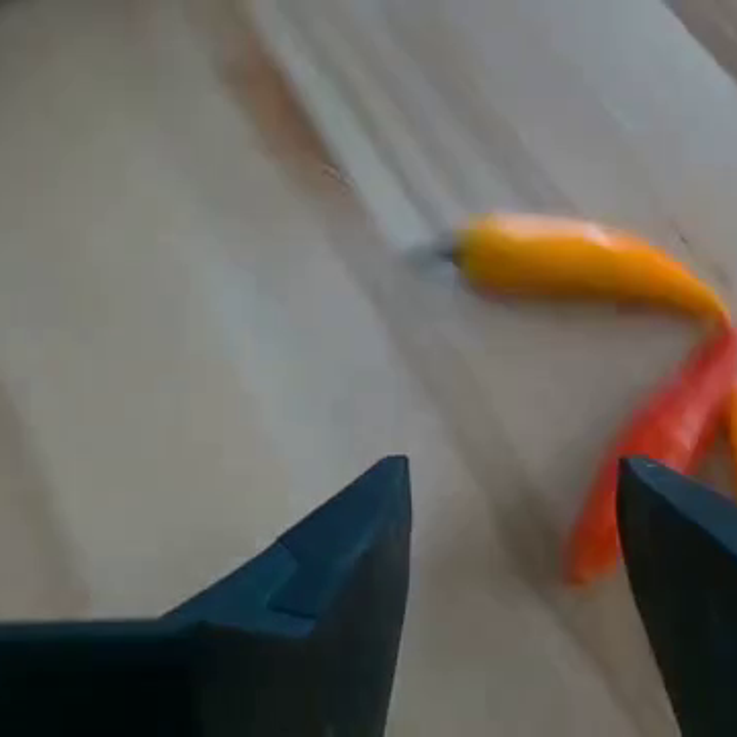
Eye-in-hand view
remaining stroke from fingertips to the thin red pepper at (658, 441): 1.6 cm
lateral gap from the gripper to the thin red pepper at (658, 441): Right 2.5 cm
